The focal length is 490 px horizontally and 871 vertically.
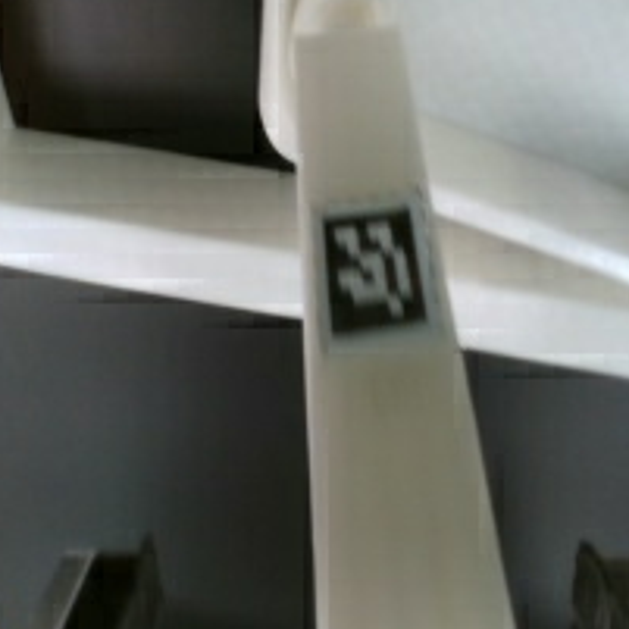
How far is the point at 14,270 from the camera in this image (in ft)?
0.88

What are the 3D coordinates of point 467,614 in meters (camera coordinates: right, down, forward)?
(0.024, 0.026, 0.076)

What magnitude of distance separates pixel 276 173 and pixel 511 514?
18.9 centimetres

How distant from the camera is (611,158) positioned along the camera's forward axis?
0.619 ft

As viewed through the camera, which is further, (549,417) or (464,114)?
(549,417)

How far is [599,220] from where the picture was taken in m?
0.18

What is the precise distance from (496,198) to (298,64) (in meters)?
0.09

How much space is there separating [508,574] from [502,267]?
177 mm

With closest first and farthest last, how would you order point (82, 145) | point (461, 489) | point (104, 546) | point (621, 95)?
1. point (461, 489)
2. point (621, 95)
3. point (82, 145)
4. point (104, 546)

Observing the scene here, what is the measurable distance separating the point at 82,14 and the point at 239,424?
0.484ft

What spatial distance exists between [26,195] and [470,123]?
180 millimetres

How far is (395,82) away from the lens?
127 mm

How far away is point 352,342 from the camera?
0.10m

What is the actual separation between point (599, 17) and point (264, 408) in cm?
19.4

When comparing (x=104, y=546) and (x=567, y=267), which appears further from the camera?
(x=104, y=546)

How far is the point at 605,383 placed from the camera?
24.3cm

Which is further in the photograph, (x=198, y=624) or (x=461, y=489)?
(x=198, y=624)

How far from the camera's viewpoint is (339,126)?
12.2 cm

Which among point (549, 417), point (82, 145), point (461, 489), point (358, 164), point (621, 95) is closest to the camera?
point (461, 489)

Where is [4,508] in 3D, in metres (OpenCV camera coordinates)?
(-0.227, 0.080, 0.372)

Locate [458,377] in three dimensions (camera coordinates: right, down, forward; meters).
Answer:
(0.027, 0.007, 0.093)

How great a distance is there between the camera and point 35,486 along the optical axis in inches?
13.89

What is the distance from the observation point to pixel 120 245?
0.20 meters
